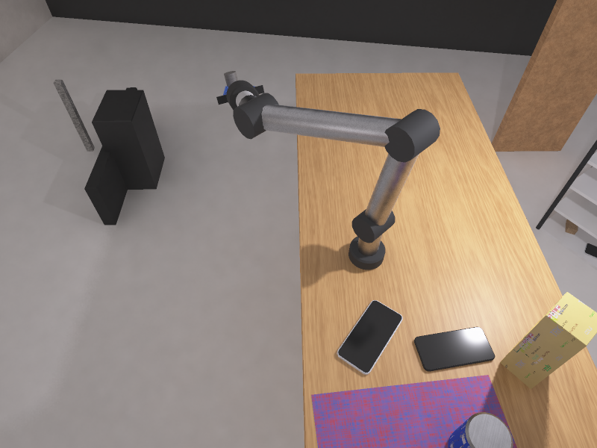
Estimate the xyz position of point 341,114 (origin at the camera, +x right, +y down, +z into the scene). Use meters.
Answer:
(0.075, -0.192, 0.745)

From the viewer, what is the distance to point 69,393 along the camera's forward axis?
1.68m

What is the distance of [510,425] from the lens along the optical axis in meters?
0.79

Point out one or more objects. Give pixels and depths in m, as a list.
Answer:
- phone (369, 337): 0.894 m
- box (552, 340): 0.726 m

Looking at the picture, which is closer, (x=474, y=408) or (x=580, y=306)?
(x=580, y=306)

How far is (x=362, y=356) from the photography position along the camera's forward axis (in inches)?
34.14

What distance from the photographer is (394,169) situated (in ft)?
2.49

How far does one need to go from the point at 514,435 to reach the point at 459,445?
148mm

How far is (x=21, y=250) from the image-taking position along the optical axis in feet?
6.96

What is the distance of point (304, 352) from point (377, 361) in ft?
0.50

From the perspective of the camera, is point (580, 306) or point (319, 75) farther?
point (319, 75)

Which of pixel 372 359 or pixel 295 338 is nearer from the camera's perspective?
pixel 372 359

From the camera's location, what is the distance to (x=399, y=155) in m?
0.71

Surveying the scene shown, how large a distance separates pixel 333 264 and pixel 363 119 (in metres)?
0.40

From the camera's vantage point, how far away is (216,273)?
80.37 inches

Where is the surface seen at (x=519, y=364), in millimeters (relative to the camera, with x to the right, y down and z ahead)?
(429, 274, 825)

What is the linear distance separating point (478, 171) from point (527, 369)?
603mm

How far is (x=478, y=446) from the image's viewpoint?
0.67 m
